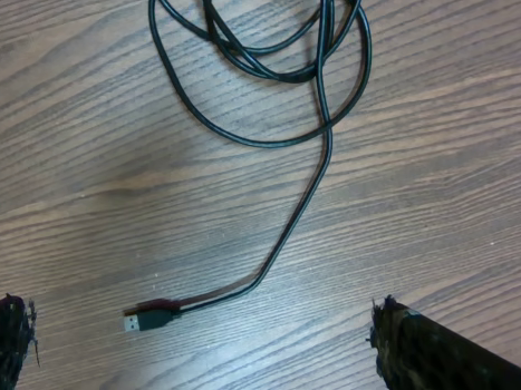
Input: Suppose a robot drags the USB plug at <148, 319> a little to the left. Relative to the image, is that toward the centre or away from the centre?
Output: away from the centre
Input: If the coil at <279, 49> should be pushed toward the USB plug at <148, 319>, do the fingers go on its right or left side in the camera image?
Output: right
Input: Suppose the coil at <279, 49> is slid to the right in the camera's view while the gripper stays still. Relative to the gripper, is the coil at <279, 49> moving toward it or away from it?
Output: away from it
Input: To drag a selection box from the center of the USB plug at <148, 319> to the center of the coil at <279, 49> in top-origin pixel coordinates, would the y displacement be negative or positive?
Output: negative
